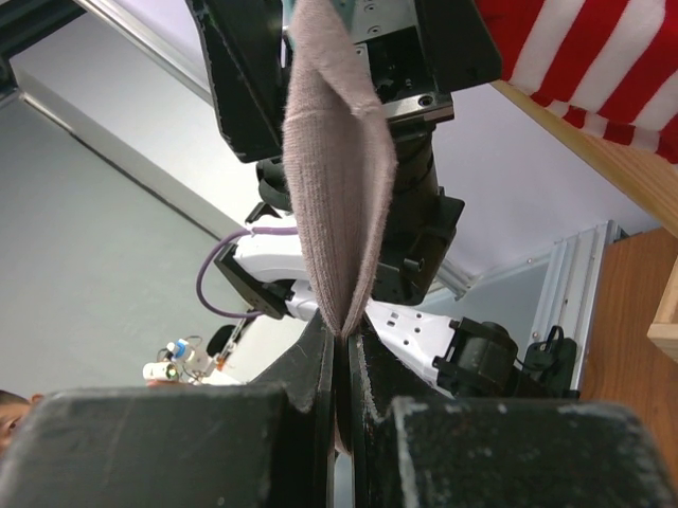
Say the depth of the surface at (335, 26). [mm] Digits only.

92

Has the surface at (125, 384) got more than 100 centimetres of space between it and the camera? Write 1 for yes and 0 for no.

1

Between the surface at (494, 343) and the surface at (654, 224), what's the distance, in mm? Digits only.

311

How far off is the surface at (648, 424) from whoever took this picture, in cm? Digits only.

37.7

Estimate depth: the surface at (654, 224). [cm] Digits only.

55.1

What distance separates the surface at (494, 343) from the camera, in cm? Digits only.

43.6

